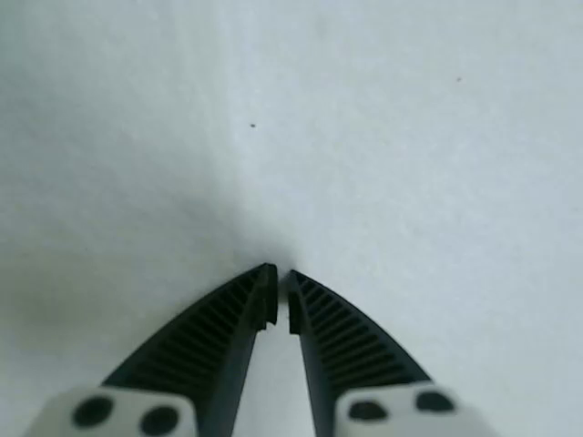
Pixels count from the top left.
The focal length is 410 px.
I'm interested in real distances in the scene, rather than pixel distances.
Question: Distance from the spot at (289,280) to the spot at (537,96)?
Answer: 8.2 centimeters.

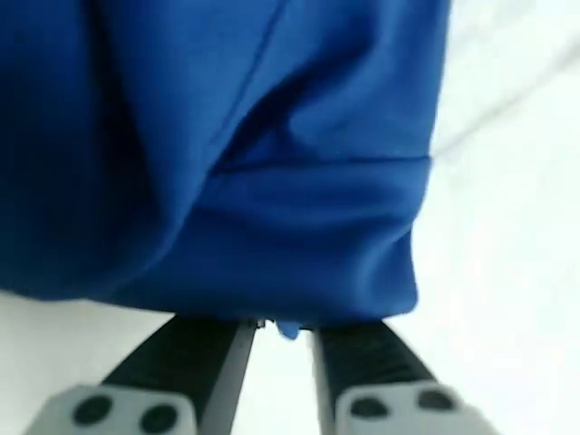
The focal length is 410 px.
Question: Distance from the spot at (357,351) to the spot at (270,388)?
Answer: 5.8 centimeters.

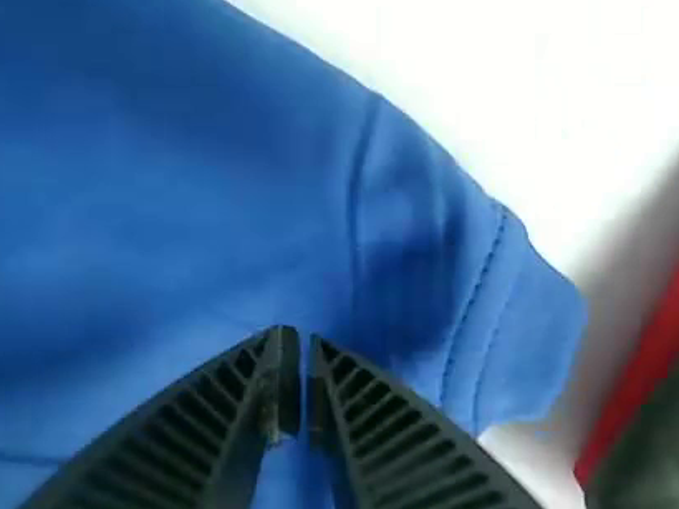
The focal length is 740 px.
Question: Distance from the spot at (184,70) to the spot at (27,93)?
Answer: 3.3 centimeters.

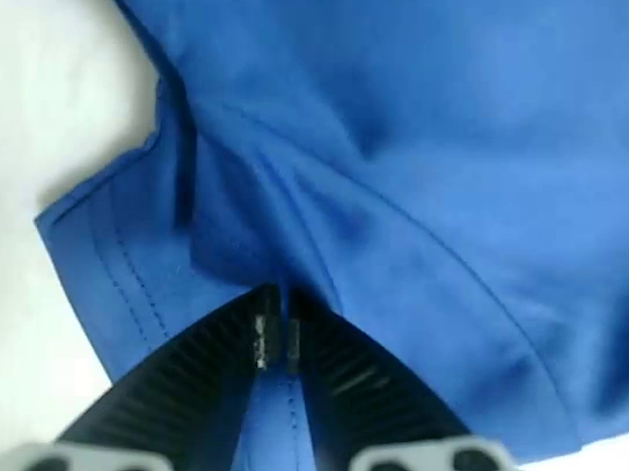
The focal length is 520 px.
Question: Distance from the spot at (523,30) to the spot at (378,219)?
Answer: 5.3 centimeters.

